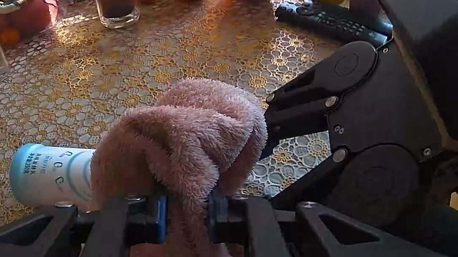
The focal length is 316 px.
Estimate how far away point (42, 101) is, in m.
0.356
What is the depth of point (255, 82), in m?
0.337
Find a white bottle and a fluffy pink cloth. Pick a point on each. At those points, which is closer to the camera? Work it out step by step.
White bottle: at (49, 177), depth: about 21.2 cm
Fluffy pink cloth: at (184, 135), depth: about 12.6 cm
Compare the depths: 12.6 < 21.2
Answer: fluffy pink cloth
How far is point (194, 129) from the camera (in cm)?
12.9
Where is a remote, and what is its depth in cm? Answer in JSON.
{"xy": [328, 21], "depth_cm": 38.8}
